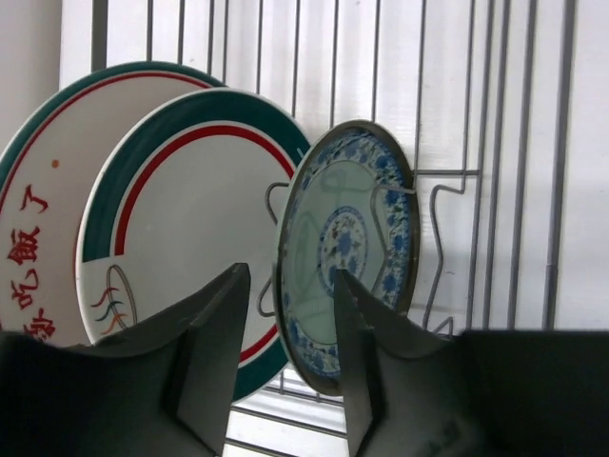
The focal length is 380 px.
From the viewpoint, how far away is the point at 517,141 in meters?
0.251

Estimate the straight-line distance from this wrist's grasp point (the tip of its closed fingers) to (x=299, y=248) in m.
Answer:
0.033

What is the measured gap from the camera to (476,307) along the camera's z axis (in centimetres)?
26.2

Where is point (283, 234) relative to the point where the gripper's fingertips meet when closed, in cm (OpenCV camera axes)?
(-0.3, -1.5, 1.3)

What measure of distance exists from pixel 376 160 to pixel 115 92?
0.141 m

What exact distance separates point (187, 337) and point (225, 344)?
0.108 ft

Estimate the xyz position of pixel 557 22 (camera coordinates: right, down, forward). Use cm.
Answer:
(16.5, -13.7, 24.2)

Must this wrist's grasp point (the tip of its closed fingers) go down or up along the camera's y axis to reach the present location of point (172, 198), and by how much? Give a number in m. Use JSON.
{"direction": "up", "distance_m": 0.033}

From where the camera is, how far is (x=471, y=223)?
0.859 ft

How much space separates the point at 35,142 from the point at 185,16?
0.246 m

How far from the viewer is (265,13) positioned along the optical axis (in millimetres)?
307

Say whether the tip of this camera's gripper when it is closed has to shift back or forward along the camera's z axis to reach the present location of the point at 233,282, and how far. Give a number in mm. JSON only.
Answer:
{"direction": "back", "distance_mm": 27}

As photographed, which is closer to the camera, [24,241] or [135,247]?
[24,241]

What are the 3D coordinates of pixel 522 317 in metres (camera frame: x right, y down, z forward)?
(0.149, 0.058, 0.253)

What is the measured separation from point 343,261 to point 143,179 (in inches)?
4.46

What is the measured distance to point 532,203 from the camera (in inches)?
9.81

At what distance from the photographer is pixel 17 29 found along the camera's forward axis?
365mm

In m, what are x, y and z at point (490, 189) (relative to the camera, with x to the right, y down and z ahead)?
(0.129, -0.029, 0.257)

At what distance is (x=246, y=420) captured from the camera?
0.325 meters

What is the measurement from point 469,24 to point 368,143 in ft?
0.434

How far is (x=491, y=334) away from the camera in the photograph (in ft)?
0.113

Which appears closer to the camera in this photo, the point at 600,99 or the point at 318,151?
the point at 318,151

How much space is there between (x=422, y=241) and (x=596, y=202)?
0.110m

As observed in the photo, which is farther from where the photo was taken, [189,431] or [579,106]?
[579,106]

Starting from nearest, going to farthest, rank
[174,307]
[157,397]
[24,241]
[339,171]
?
1. [157,397]
2. [174,307]
3. [24,241]
4. [339,171]

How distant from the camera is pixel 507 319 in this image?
256mm

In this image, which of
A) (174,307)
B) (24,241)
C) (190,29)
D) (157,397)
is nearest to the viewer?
(157,397)
